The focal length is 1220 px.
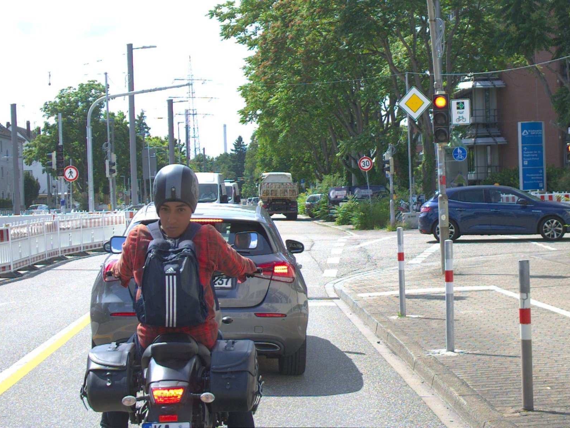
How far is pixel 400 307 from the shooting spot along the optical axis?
614 inches

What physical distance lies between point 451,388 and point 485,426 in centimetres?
139

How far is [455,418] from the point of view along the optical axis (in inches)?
329

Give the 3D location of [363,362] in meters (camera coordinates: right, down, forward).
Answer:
(0.71, 1.34, 11.05)

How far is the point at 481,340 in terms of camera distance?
11.7m

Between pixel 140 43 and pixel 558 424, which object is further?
pixel 140 43

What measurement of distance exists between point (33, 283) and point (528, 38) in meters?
31.0

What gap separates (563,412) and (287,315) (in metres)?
2.52

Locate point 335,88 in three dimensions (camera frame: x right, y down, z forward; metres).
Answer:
(2.68, -6.69, 65.42)

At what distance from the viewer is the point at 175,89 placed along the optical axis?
46.1 meters

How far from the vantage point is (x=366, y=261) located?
26077 millimetres

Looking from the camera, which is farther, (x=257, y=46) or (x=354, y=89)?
(x=354, y=89)

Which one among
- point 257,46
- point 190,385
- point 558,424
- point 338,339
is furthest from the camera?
point 257,46

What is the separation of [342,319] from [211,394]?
31.7 feet

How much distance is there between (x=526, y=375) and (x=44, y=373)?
13.3 feet

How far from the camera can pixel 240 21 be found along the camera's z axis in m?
71.1

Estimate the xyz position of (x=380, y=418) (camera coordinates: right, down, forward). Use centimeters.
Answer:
(66, 139, 840)

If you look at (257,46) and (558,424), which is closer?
(558,424)

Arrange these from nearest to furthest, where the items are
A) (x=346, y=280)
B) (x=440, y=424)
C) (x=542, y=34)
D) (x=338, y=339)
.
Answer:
(x=440, y=424) → (x=338, y=339) → (x=346, y=280) → (x=542, y=34)

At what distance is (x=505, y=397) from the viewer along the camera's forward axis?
850cm

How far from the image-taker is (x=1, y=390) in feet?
31.2

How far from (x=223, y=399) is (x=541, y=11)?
4591cm

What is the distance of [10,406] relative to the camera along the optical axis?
8.79m
